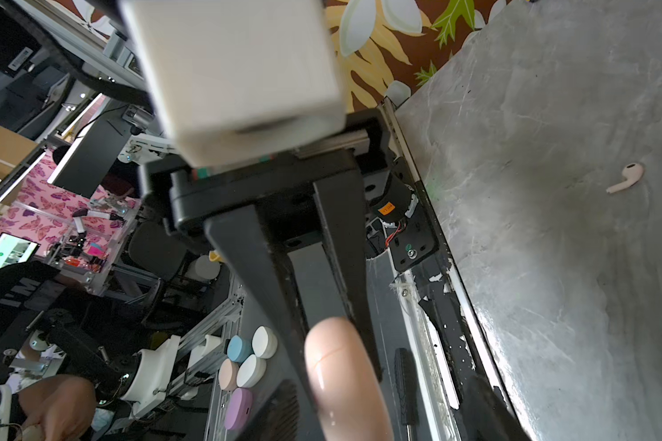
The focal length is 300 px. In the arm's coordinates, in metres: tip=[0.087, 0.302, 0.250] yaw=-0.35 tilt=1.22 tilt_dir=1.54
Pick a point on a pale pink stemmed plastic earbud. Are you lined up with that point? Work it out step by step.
Pale pink stemmed plastic earbud: at (633, 171)
Spot straight below the gripper: (376, 395)
Error right in the image ~ 0.125 m
Error up in the image ~ 0.192 m
Image right, in the arm's axes = (cos(yaw), sin(yaw)) = (cos(-0.35), sin(-0.35)) = (0.939, -0.343)
Image up, in the arm's axes = (-sin(yaw), cos(yaw)) = (0.343, 0.939)
Move = error right * image right + error up * image up = 0.125 * (0.939, -0.343) + 0.192 * (0.343, 0.939) = (0.183, 0.137) m
New position = tip + move = (0.087, 0.302) + (0.183, 0.137) = (0.270, 0.439) m
Distance to move = sqrt(0.183**2 + 0.137**2) = 0.229 m
Lined up (within 0.02 m)? 0.229 >= 0.02, so no
